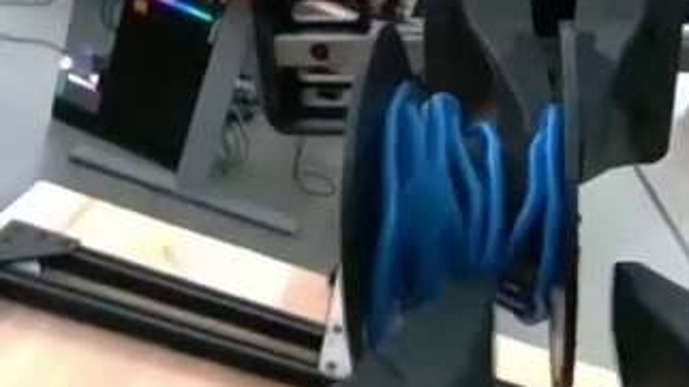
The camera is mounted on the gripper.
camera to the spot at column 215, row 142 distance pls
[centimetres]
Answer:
231.7 cm
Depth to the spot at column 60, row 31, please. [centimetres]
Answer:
312.0 cm
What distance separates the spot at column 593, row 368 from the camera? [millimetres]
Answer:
787 mm
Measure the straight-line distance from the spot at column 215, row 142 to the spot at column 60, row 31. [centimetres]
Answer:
121.2 cm
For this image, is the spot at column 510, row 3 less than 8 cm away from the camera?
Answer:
nope
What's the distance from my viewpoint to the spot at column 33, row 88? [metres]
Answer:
2.624 m
